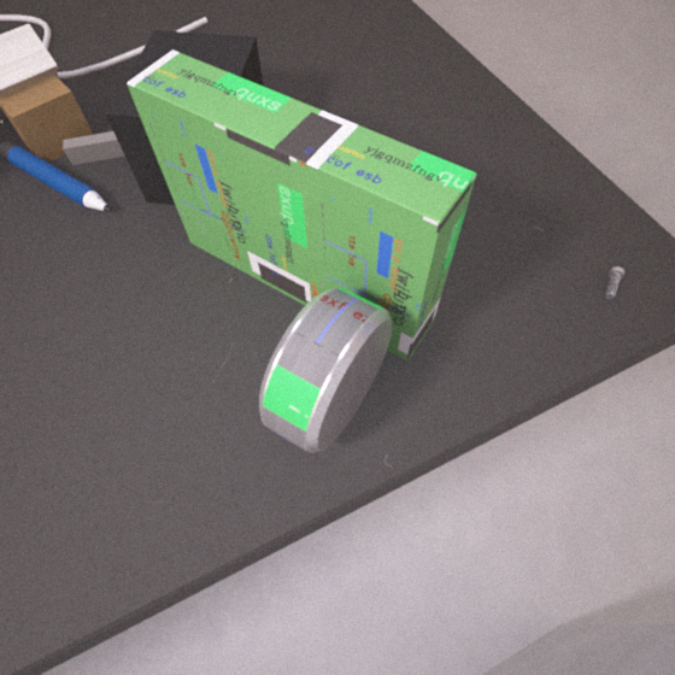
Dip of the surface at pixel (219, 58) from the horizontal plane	0°
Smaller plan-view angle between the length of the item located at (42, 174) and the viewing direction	54°
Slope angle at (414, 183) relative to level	0°
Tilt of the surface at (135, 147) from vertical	0°
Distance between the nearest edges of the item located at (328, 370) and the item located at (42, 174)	20.5 cm
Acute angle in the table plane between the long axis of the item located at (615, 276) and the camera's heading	29°
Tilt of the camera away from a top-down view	30°
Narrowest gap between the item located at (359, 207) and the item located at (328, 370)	0.6 cm
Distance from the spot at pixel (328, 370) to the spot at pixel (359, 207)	7.6 cm
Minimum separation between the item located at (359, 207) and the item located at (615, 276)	11.8 cm
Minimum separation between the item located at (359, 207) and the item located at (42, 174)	6.8 cm
